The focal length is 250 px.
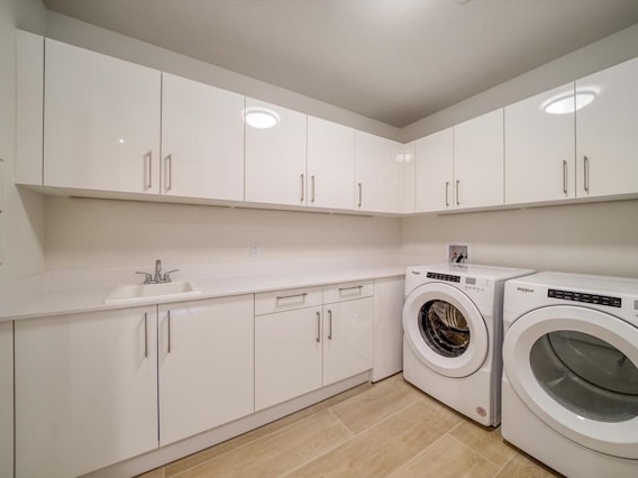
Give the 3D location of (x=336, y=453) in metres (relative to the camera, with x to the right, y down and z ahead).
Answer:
(0.10, 1.18, 1.39)

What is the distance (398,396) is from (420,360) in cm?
31

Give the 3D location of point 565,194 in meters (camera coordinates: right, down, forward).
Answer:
(1.49, -0.27, 1.50)

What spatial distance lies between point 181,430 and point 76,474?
0.40 metres

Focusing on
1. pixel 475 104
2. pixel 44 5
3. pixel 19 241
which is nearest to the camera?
pixel 19 241

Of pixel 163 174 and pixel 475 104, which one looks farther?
pixel 475 104

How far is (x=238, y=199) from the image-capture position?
170cm

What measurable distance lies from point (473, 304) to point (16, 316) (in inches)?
87.3

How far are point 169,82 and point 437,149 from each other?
2012mm

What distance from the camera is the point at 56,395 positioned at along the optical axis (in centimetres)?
111

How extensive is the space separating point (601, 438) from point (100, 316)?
2263mm

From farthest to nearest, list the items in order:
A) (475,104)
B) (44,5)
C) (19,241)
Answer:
(475,104)
(44,5)
(19,241)

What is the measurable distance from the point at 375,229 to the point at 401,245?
1.41ft

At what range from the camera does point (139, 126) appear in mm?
1415

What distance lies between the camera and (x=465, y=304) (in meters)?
1.59

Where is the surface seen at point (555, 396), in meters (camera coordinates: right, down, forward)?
(1.21, 0.80, 1.26)

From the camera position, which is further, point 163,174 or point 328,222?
point 328,222

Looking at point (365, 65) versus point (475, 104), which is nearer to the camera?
point (365, 65)

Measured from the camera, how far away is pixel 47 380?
1.10 m

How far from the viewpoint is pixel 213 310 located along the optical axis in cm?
140

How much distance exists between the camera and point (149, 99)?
1436 millimetres

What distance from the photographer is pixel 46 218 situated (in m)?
1.50

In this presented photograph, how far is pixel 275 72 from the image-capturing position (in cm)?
203
